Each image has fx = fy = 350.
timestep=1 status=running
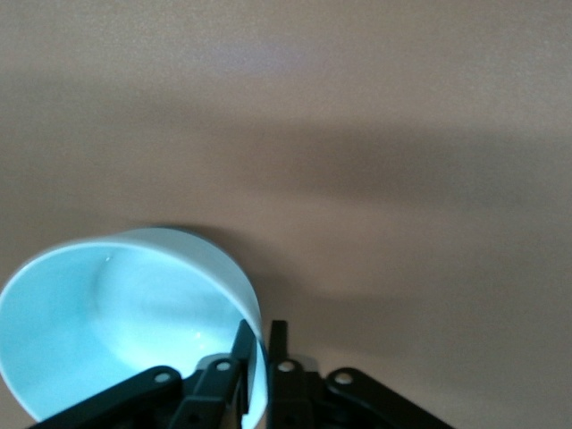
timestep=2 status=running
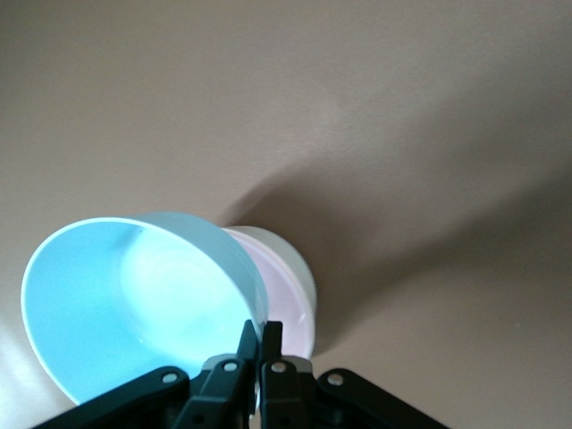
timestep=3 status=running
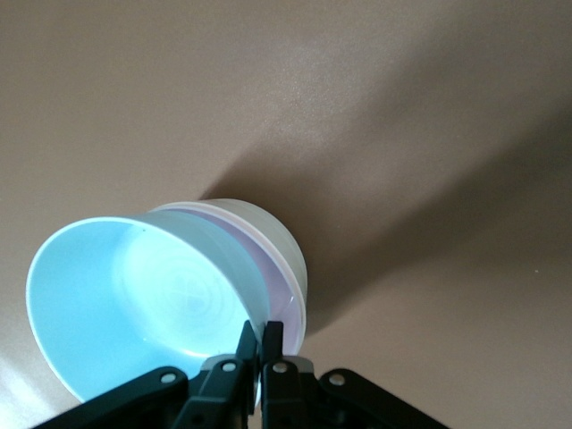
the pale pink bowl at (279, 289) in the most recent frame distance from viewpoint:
17 cm.
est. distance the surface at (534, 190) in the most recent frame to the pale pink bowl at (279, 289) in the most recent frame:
14 cm.
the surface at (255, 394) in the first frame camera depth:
16 cm.
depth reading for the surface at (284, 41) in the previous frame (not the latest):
22 cm.
